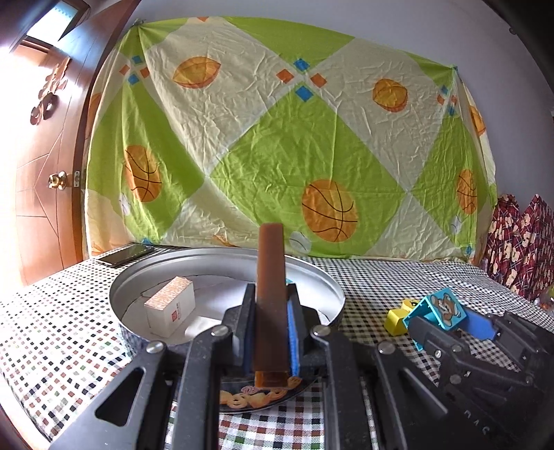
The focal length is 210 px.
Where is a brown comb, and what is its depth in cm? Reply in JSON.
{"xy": [272, 364], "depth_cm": 8.5}
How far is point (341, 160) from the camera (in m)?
0.489
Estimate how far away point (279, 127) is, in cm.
47.1
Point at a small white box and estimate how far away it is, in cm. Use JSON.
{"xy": [172, 303], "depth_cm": 20.6}
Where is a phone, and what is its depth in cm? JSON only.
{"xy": [122, 257], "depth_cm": 41.2}
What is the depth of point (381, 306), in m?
0.307
